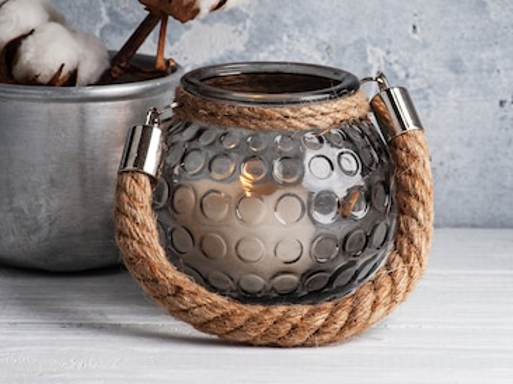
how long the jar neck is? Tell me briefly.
Probably 0.083 m.
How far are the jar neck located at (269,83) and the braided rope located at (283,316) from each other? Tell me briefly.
Around 0.126 m, point to point.
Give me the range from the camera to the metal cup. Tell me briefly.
The camera is 0.794 m from the metal cup.
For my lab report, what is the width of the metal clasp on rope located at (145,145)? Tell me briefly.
The metal clasp on rope located at (145,145): about 0.017 m.
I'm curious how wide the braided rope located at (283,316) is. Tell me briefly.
Close to 0.134 m.
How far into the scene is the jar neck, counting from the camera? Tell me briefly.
It's roughly 0.803 m from the lens.
